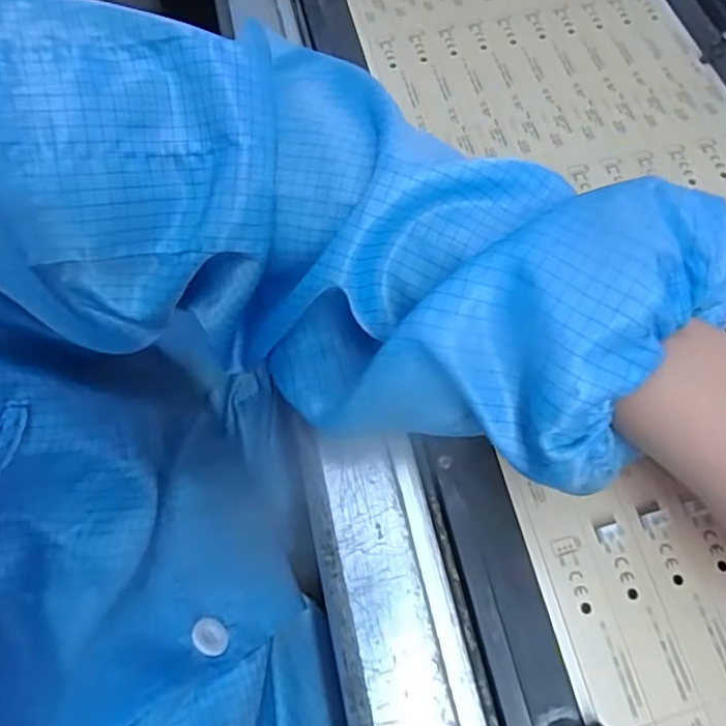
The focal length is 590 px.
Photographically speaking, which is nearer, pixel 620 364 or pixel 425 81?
pixel 620 364

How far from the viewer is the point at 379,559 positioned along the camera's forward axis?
251mm

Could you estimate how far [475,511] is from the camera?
261 mm

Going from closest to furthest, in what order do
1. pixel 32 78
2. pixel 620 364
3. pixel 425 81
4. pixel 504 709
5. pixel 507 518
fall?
pixel 620 364 → pixel 32 78 → pixel 504 709 → pixel 507 518 → pixel 425 81

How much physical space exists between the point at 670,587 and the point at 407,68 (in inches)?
12.30

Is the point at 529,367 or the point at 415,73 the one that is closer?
the point at 529,367

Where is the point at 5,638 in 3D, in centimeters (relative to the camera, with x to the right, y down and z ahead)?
(-12.8, 9.7, 24.1)

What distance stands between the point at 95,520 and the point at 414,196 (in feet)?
0.69

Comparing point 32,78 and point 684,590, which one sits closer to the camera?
point 32,78

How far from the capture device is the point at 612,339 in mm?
164

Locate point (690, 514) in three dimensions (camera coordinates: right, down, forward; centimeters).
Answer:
(14.1, 6.3, 25.3)

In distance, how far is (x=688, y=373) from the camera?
0.18m

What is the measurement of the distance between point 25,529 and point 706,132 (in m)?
0.40

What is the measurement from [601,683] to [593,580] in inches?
1.39

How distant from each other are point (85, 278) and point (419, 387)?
5.34 inches

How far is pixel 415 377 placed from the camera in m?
0.21

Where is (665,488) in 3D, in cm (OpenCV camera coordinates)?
(13.2, 5.2, 25.5)

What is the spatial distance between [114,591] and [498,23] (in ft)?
1.28

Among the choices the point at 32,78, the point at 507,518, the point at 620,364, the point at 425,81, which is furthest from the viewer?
the point at 425,81

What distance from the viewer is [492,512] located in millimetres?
263

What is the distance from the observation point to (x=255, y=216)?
8.55 inches

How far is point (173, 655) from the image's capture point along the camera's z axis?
324 mm

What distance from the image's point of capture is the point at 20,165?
196mm
